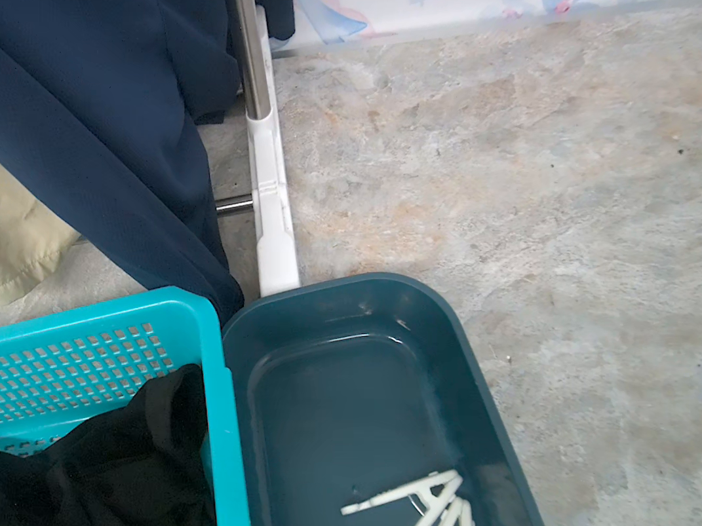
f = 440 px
* **distance from the point at (x=262, y=501) to the dark blue tub at (x=341, y=325) (millimeters):** 139
* **the point at (x=262, y=501) depth (millimeters):** 298
* **the point at (x=657, y=59) to the point at (x=481, y=149) dist (millimeters):** 181
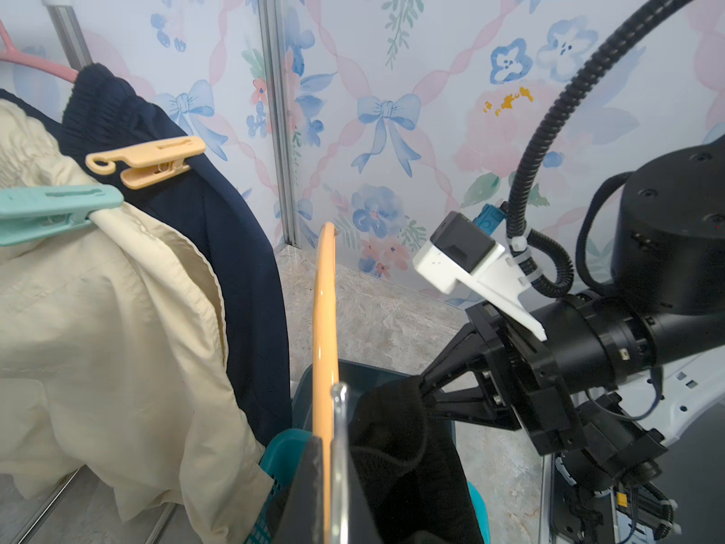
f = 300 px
* **distance from the point at (x=201, y=279) to the point at (x=111, y=197) (millimeters):** 81
* **the point at (x=582, y=343) depth (millimeters):** 205
* **the point at (x=582, y=343) to the point at (x=414, y=225) dist (millimeters):** 575
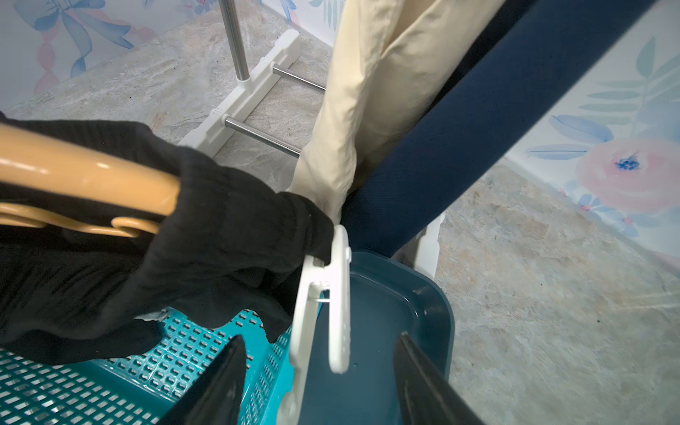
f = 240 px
* **distance from the dark blue bin at (x=408, y=294) to the white clothespin at (x=340, y=294) (millimeters):** 279
* **the point at (x=44, y=277) depth (millimeters):** 103
* **the point at (x=372, y=296) to the point at (x=44, y=277) dist (millimeters):** 323
